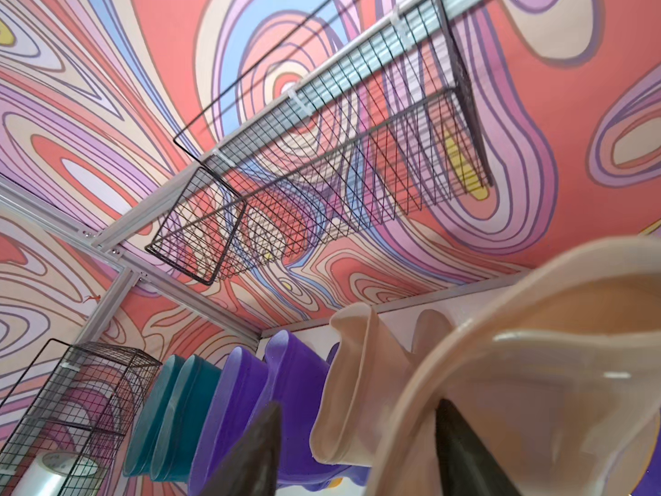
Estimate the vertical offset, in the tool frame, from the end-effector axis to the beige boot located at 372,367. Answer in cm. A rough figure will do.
down by 18
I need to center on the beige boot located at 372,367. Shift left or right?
right
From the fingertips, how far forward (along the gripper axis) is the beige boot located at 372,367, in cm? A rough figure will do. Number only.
18
